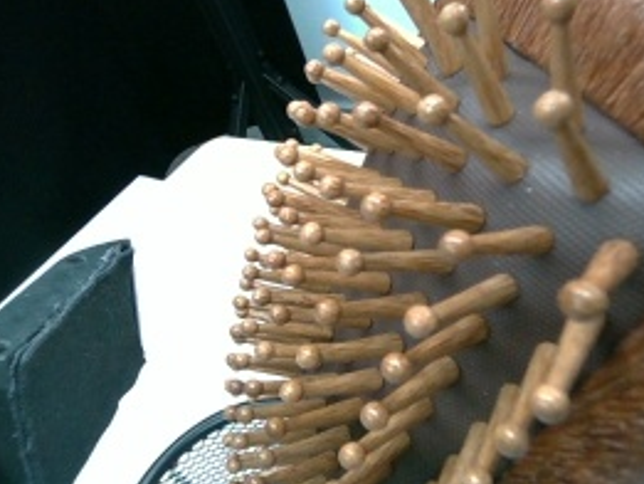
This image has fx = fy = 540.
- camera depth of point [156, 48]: 55.4 in
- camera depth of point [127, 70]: 54.0 in
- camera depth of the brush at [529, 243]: 2.0 in
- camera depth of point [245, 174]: 19.3 in
